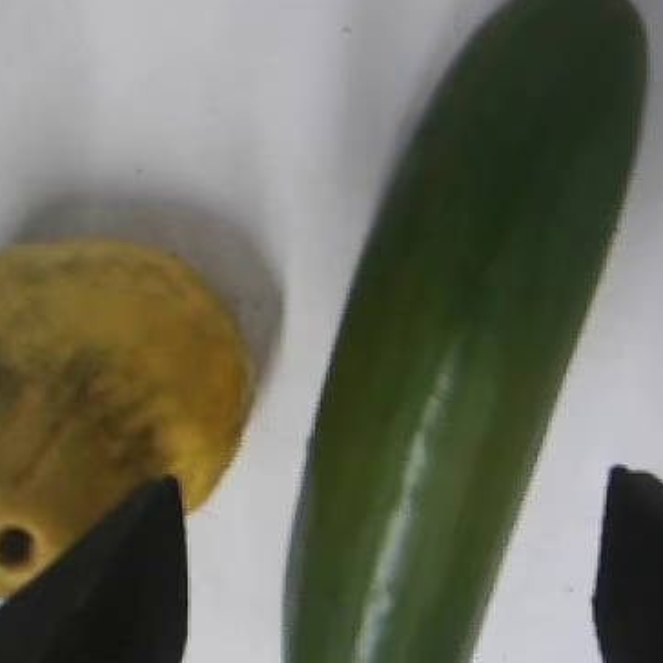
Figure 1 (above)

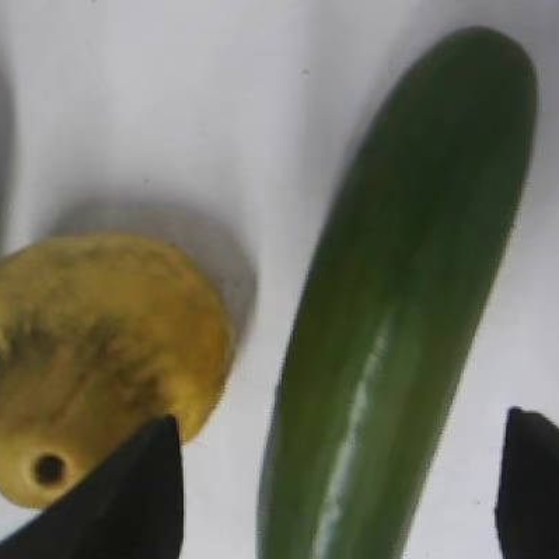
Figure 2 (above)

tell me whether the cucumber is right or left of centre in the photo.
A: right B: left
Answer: A
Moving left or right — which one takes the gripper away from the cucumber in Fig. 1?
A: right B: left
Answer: B
